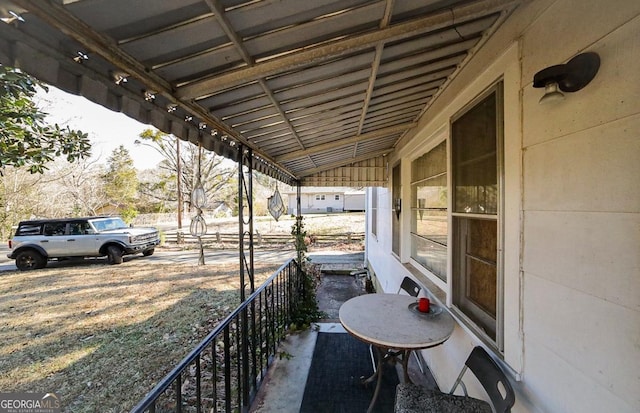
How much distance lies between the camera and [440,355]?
2.35 metres

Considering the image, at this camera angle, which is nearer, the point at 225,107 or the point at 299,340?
the point at 225,107

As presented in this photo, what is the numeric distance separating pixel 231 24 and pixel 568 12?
1.29 metres

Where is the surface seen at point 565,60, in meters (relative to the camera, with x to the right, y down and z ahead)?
(0.93, -0.56, 1.04)

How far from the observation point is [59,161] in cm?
1249

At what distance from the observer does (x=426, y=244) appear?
303 centimetres

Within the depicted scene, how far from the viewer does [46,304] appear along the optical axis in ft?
17.8

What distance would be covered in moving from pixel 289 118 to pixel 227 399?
6.81 feet

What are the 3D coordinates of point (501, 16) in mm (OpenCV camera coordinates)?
(918, -961, 1385)

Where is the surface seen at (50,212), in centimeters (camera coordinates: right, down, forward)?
(-1392, 31, 1413)

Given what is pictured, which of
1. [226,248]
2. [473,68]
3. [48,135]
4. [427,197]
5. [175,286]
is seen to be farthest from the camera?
[226,248]

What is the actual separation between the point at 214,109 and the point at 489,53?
169cm

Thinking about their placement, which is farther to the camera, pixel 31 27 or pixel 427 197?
pixel 427 197

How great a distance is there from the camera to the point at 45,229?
861 centimetres

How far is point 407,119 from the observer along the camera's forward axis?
311 centimetres

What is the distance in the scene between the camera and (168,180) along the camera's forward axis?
15.5 meters

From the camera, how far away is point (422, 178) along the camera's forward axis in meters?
3.21

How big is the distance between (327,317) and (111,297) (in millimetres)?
4733

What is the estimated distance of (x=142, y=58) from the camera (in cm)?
115

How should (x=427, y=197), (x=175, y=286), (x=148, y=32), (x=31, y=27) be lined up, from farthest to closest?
(x=175, y=286)
(x=427, y=197)
(x=148, y=32)
(x=31, y=27)

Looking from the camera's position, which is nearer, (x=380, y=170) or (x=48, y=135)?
(x=48, y=135)

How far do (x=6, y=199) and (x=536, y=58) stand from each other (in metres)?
16.3

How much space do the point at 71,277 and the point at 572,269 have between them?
10.1 meters
